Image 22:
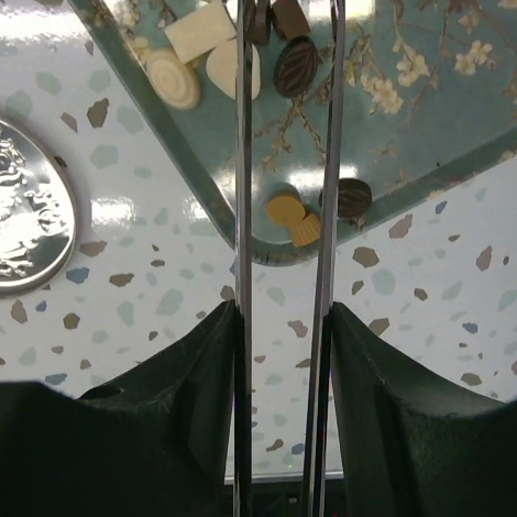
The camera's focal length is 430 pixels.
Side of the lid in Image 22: left.
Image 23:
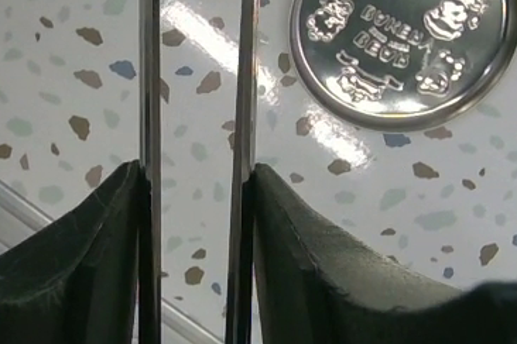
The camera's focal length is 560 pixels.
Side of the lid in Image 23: right.
